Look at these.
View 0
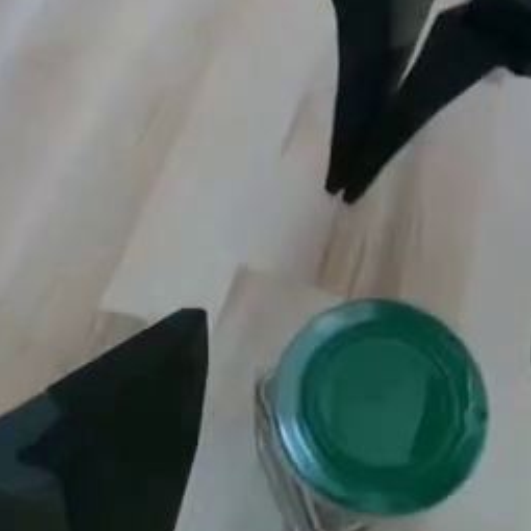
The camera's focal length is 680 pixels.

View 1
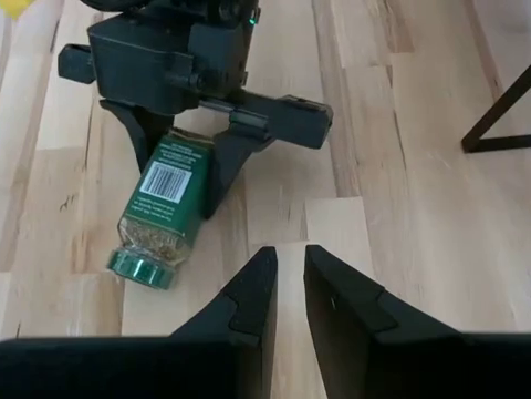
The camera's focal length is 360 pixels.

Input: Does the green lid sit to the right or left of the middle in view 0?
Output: right
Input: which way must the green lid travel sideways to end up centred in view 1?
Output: right
